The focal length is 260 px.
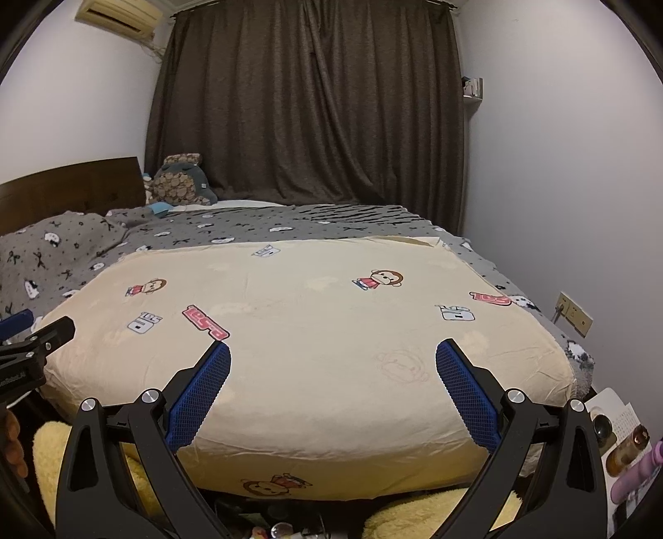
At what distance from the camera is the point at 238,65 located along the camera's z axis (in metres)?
1.344

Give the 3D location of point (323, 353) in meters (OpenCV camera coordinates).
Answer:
(-0.011, 0.116, 0.354)

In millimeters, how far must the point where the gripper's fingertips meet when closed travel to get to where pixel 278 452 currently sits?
221

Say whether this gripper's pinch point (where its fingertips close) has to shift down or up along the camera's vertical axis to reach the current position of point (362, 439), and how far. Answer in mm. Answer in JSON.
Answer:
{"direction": "down", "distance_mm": 156}

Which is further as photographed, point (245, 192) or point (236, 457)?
point (245, 192)

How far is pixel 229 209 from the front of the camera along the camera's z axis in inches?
58.76

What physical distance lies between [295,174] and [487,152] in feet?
4.695

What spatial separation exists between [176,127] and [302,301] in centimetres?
200.8

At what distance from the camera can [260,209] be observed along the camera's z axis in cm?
140.0

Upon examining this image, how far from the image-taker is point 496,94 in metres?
1.173

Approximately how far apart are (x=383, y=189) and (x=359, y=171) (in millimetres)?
264

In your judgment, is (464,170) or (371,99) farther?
(464,170)

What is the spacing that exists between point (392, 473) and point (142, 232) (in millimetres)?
1355

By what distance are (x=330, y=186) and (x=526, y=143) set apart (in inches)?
53.92

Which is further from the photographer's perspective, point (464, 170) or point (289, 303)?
point (464, 170)

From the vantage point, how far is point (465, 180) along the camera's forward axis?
5.952 ft

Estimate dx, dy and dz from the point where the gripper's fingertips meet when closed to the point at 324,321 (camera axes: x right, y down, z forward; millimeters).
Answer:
(-12, 47, 300)

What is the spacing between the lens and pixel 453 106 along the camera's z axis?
1486 mm

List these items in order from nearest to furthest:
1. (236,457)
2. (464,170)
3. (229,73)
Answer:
1. (236,457)
2. (229,73)
3. (464,170)

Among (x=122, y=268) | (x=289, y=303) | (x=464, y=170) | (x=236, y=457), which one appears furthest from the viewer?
(x=464, y=170)

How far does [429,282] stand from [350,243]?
0.317 m

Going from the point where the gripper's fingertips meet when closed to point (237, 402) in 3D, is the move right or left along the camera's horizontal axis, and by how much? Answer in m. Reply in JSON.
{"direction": "left", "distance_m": 0.116}

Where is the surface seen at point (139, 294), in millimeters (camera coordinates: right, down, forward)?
(-475, 54, 502)

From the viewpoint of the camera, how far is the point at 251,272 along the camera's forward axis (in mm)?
606

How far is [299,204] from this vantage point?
169.2cm

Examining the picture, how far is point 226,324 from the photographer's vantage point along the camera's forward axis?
413 mm

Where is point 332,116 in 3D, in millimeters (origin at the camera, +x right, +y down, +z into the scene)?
(12, -1059, 1508)
